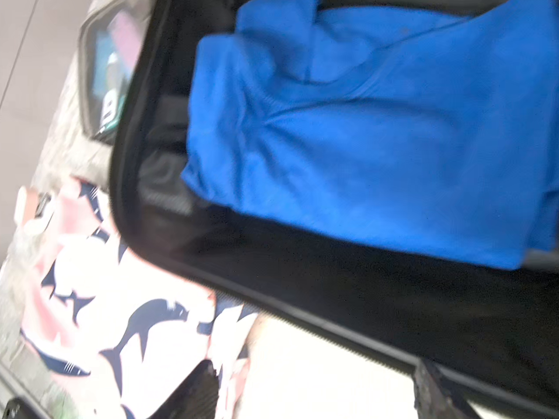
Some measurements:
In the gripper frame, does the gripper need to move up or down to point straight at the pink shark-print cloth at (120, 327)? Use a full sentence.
To aim directly at the pink shark-print cloth at (120, 327), the end effector must shift, in its own frame, down.
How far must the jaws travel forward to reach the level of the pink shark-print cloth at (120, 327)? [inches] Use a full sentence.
The gripper's remaining advance to be level with the pink shark-print cloth at (120, 327) is 8.5 in.
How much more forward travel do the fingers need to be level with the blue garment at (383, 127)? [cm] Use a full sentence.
For the fingertips to be even with the blue garment at (383, 127), the arm must advance 15.8 cm.
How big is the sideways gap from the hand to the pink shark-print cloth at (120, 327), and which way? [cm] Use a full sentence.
Taken left-right from the claw, the pink shark-print cloth at (120, 327) is located 23.9 cm left.
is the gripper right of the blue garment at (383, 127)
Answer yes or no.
no
